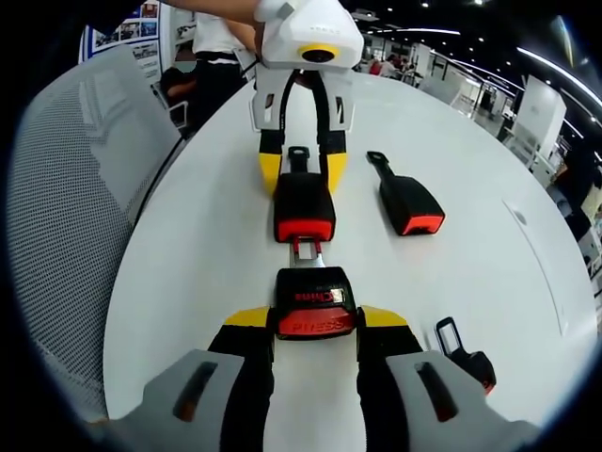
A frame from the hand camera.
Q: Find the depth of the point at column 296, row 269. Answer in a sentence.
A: From where the picture was taken, the point at column 296, row 269 is about 133mm away.
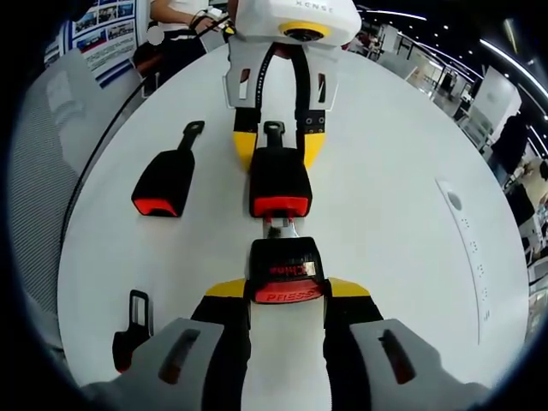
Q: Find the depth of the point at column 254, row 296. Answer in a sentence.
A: From where the picture was taken, the point at column 254, row 296 is about 109mm away.
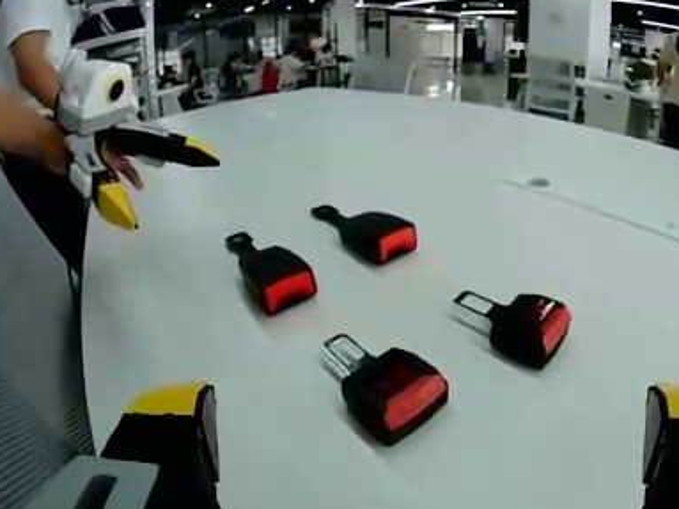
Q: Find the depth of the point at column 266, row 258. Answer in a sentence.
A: From where the picture was taken, the point at column 266, row 258 is about 348mm away.
